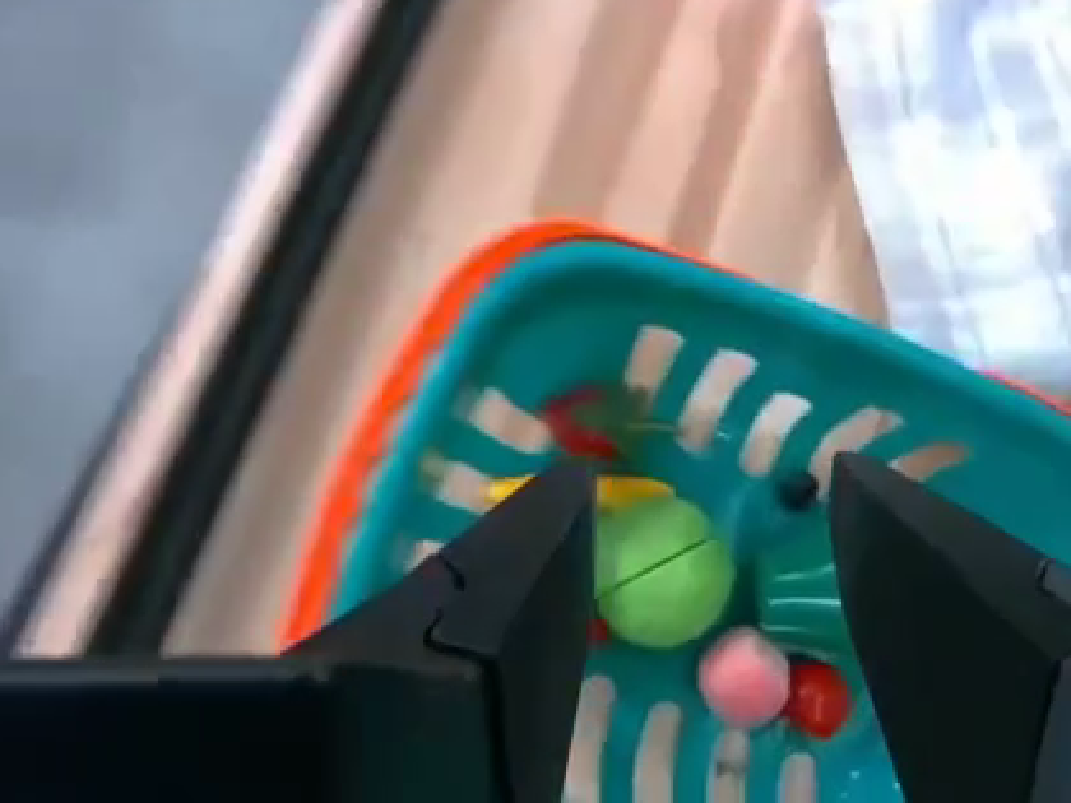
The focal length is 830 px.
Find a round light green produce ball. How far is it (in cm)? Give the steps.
Position in the image: (666, 572)
Endpoints: (666, 498), (666, 648)
Size in pixels = 648 − 498 = 150 px
Physical size ≈ 5.0 cm
Distance from the camera = focal length × physical size / size in pixels = 830 × 5.0 / 150 = 27.7 cm
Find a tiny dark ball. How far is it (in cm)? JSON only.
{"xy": [796, 485], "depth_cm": 31.3}
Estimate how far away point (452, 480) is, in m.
0.270
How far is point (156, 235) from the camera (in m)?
1.030
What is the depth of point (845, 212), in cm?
35.2
